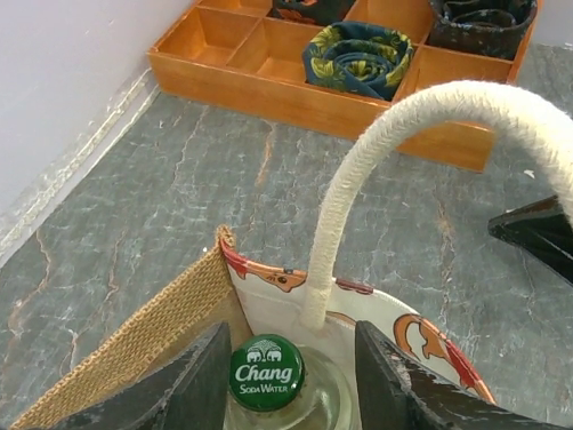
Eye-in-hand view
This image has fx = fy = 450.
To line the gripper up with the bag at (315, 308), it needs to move 1.0 cm right.
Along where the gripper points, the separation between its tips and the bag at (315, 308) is 3.0 cm.
